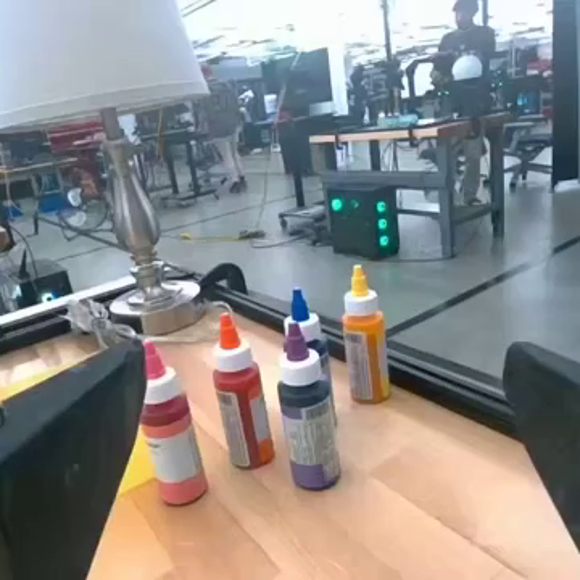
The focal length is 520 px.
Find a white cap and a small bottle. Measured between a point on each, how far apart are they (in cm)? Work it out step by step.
White cap: at (361, 305), depth: about 42.8 cm
Small bottle: at (168, 429), depth: about 34.7 cm
Difference across the image: about 16.4 cm
Depth difference = 42.8 - 34.7 = 8.1 cm
Total distance = sqrt(difference across the image^2 + depth difference^2) = sqrt(16.4^2 + 8.1^2) = 18.3 cm
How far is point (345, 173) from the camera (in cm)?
414.6
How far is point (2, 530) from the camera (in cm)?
6.5
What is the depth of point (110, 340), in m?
0.645
